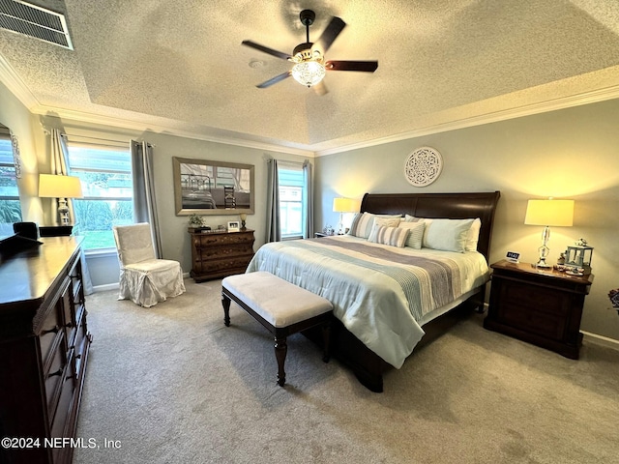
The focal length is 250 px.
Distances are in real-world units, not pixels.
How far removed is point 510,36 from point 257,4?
2125mm

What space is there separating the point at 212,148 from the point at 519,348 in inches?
199

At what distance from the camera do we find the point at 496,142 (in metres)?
3.28

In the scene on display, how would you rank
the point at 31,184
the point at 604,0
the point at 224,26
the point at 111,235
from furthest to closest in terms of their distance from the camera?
the point at 111,235
the point at 31,184
the point at 224,26
the point at 604,0

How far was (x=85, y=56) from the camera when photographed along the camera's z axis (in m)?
2.29

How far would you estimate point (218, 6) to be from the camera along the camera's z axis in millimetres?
2064

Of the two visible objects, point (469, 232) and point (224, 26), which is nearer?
point (224, 26)

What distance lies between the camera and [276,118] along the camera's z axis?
392 cm

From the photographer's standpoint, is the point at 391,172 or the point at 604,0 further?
the point at 391,172

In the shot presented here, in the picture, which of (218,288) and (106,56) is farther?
(218,288)

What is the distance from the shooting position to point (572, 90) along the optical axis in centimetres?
259

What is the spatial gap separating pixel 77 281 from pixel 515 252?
455 cm

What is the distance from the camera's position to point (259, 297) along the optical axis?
7.25ft

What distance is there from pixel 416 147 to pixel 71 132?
4931mm

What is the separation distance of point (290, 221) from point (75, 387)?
4.60m

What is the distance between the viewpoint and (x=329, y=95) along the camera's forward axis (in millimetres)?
3451

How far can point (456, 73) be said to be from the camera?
2627 millimetres

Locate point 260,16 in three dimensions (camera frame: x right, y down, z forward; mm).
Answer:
(-418, -1843, 2182)

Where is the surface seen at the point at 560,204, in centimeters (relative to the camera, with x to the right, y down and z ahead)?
(246, -27, 250)

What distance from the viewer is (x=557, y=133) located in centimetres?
283

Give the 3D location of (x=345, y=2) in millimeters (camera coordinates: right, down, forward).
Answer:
(287, -1819, 2018)

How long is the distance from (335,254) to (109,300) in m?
3.12

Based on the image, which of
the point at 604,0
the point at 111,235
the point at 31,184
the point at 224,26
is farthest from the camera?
the point at 111,235
